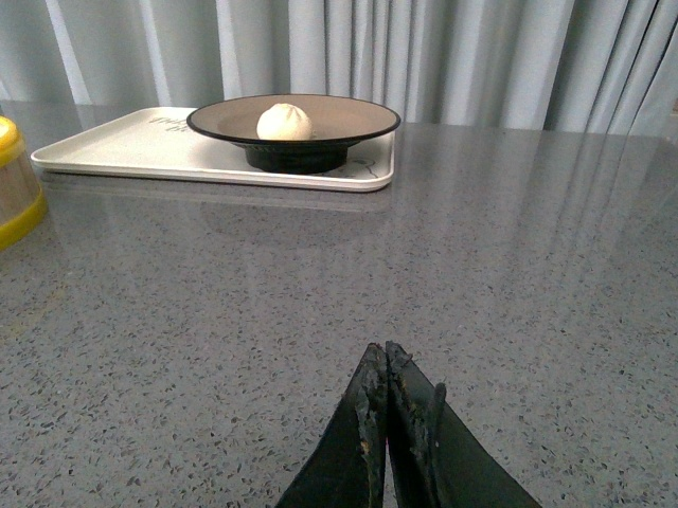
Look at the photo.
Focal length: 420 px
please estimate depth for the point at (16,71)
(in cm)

Around 72.4 cm

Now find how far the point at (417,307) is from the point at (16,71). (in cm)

Around 84.9 cm

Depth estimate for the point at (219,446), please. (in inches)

Around 6.5 in

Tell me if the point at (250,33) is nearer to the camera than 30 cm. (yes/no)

No

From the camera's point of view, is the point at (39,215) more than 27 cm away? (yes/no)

Yes

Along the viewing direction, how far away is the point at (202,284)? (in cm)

Around 26.2 cm

